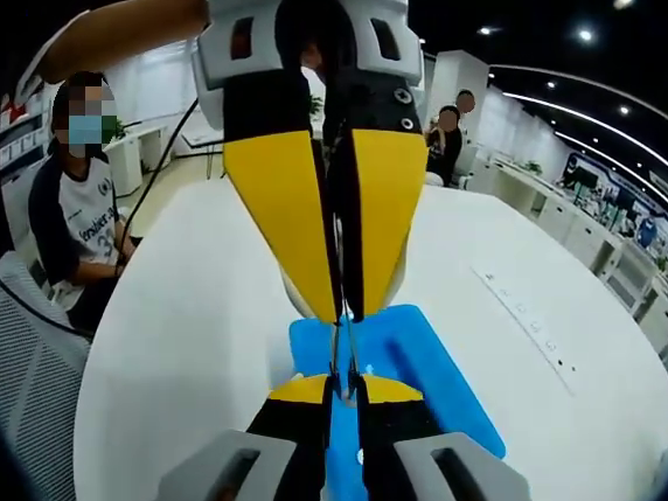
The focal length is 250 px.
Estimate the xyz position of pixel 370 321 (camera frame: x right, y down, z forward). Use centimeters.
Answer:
(3.3, 6.5, 21.5)

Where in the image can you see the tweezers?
(352,350)

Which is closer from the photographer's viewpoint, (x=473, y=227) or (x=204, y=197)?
(x=204, y=197)

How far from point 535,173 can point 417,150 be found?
19.384 ft

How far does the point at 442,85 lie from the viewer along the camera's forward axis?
3.14 metres

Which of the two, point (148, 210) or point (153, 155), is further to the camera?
point (153, 155)

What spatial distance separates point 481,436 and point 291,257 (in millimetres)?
189

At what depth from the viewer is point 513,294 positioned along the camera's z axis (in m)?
0.34

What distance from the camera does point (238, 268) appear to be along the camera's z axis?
319mm

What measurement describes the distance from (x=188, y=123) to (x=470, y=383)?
4.34 meters

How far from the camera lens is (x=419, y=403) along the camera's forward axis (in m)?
0.07

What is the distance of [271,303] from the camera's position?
27.4cm

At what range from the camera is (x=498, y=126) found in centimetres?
372.5

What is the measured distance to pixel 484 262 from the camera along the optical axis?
412 mm

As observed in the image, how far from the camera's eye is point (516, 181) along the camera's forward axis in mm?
2364

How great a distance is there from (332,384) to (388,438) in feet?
0.14

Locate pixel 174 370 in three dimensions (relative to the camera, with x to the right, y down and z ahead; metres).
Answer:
(-0.154, 0.111, 0.178)

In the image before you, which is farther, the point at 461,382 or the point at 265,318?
the point at 265,318
